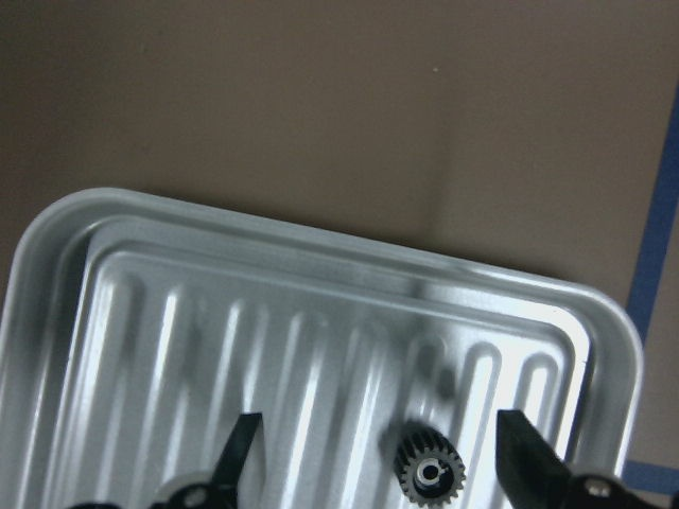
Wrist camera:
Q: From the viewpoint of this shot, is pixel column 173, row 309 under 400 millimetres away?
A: Yes
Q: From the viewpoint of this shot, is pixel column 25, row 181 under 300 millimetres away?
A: Yes
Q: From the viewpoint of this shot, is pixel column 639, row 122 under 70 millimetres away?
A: No
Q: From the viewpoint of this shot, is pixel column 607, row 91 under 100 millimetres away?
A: No
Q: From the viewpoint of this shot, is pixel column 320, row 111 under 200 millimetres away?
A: Yes
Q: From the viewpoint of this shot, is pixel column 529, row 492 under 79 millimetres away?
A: No
